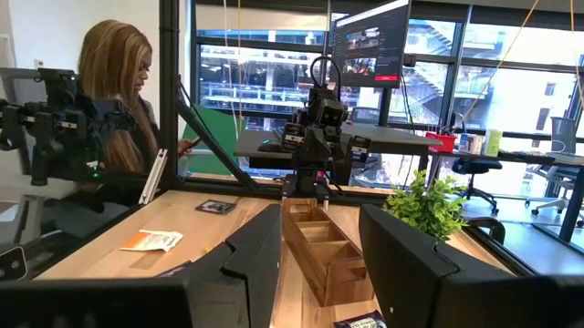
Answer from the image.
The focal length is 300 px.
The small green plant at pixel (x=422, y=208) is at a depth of 43.9 centimeters.
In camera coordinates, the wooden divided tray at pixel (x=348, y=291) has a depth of 38.9 centimeters.
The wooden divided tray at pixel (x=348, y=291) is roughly 8.8 centimeters across.
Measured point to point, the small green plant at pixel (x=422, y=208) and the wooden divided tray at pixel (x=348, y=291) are 16.5 centimeters apart.
